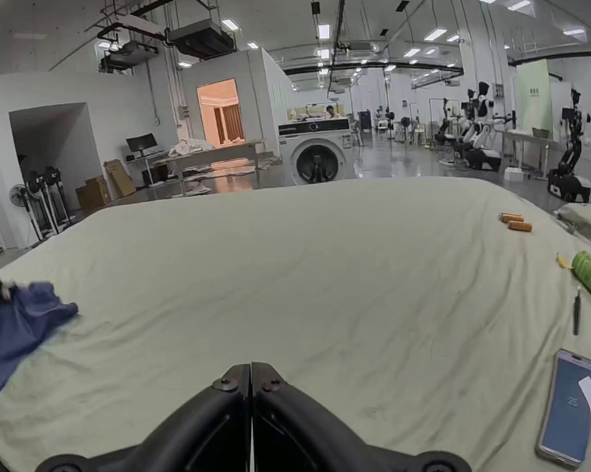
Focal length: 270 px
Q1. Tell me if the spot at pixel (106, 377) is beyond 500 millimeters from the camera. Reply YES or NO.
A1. NO

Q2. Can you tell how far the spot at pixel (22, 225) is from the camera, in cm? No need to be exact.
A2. 269 centimeters

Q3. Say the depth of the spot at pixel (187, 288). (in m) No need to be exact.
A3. 0.45 meters

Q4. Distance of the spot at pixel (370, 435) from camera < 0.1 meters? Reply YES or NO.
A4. NO

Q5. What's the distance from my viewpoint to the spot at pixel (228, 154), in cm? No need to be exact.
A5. 216 centimeters

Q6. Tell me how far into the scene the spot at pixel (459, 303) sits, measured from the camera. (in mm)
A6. 347 millimeters

